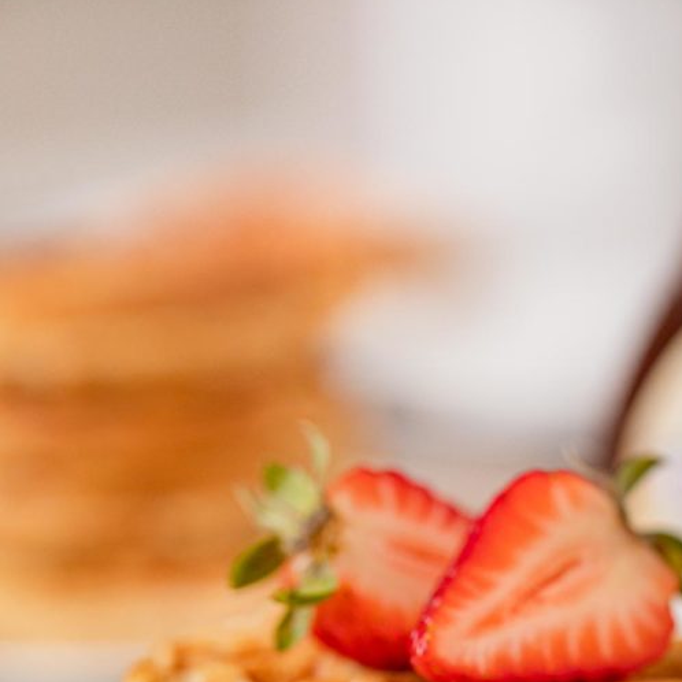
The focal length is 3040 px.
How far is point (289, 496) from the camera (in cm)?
44.4
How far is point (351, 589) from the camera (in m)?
0.446
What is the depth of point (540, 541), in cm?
43.3
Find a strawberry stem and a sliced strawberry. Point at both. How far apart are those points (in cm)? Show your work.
Strawberry stem: at (291, 538), depth: about 44.5 cm
Sliced strawberry: at (548, 595), depth: about 43.3 cm
Gap in the image plane: about 3.8 cm
Depth gap = 44.5 - 43.3 = 1.2 cm
Distance = sqrt(gap in the image plane^2 + depth gap^2) = sqrt(3.8^2 + 1.2^2) = 4.0 cm
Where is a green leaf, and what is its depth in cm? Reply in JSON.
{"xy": [677, 562], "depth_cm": 45.0}
